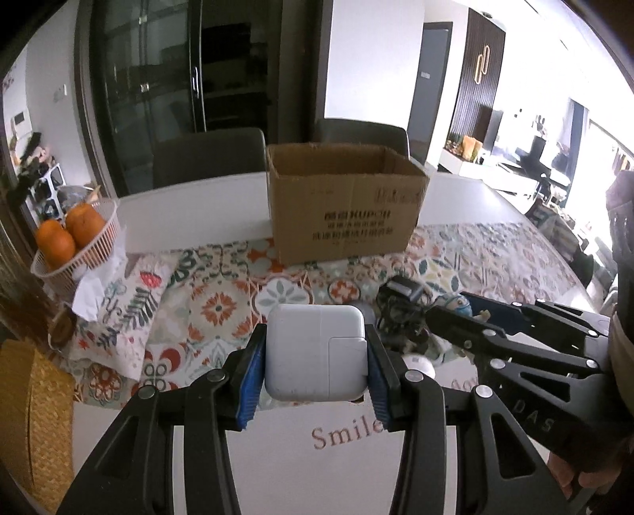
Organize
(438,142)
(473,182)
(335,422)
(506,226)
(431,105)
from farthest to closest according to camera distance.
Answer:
(431,105), (438,142), (473,182), (506,226), (335,422)

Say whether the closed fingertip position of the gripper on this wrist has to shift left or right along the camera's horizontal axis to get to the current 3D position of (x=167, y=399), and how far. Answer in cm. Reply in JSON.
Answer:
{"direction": "left", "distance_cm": 5.1}

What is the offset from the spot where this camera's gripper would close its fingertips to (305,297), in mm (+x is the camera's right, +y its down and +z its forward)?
(-12, 5, 219)

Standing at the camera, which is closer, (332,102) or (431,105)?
(332,102)

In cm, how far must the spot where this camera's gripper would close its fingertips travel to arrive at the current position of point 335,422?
16.9

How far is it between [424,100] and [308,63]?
2789 mm

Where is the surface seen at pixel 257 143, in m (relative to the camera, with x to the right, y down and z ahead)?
(-0.164, -0.363, 0.623)

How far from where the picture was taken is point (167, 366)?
0.26m

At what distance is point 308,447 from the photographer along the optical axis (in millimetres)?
209

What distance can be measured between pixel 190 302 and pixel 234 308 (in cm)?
7.1

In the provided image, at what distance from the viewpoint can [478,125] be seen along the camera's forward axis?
2.09m

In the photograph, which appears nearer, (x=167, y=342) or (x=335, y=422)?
(x=335, y=422)

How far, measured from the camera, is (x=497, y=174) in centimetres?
222.4

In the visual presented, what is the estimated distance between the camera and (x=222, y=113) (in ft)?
8.17

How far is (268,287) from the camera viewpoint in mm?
355

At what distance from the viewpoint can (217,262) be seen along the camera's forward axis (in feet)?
1.27

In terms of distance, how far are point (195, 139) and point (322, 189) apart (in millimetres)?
543

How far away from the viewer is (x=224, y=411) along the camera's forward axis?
63 mm

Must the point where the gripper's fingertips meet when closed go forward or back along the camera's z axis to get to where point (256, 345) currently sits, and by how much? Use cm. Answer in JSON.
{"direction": "back", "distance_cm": 3.4}

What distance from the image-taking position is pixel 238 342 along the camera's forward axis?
0.29 m

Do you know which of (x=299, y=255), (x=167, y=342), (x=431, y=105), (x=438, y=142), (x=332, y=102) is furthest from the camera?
(x=431, y=105)

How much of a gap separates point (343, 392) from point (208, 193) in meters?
0.58

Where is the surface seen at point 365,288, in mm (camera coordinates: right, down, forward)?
(77, 29, 365)

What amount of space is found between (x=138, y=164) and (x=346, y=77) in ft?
4.76

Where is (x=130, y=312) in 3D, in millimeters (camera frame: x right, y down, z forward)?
(-237, 56, 246)

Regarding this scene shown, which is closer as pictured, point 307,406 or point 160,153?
point 307,406

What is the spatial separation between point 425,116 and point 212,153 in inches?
145.10
